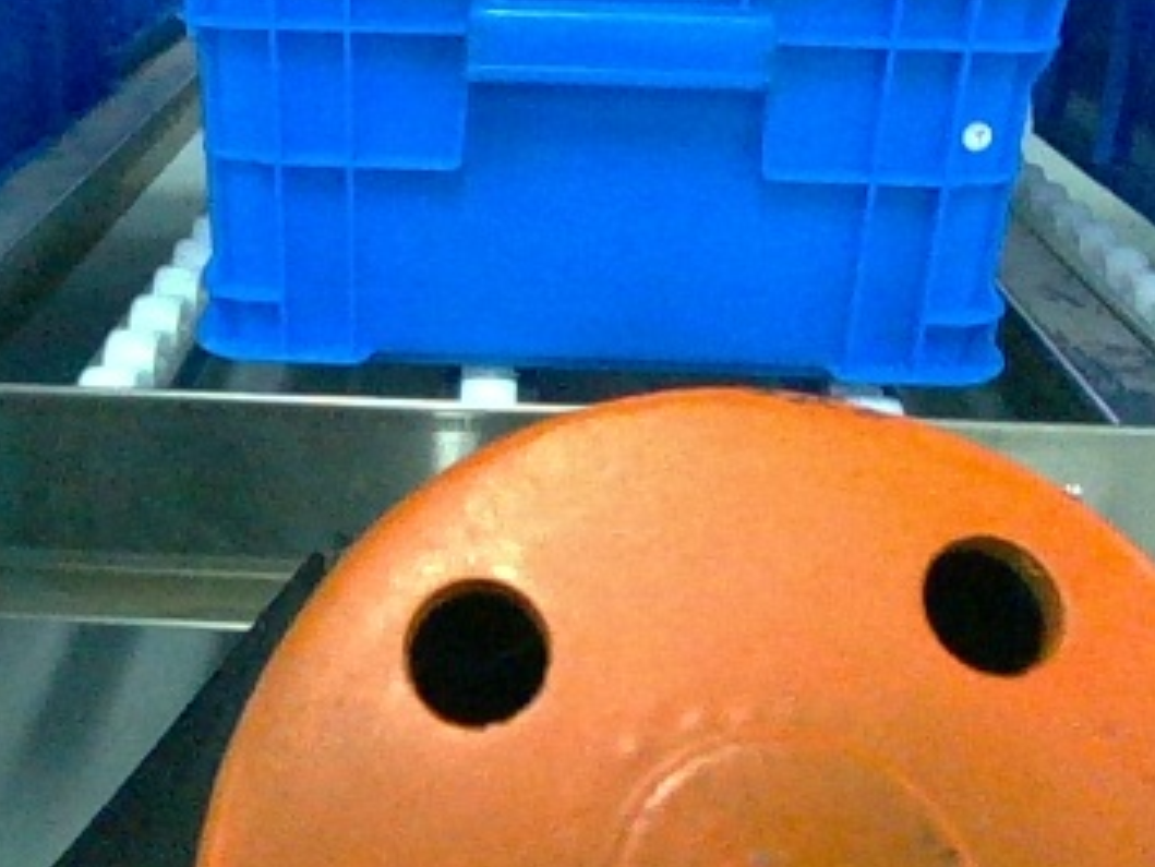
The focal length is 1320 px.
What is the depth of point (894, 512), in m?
0.078
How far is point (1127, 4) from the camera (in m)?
0.717
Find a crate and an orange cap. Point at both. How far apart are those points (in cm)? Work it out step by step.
Crate: pixel (616, 106), depth ≈ 44.9 cm
Orange cap: pixel (803, 754), depth ≈ 7.0 cm
Difference in the image plane ≈ 9.4 cm
Depth difference = 44.9 - 7.0 = 37.9 cm
Distance = √(difference in the image plane² + depth difference²) = √(9.4² + 37.9²) = 39.0 cm
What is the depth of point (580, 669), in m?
0.074
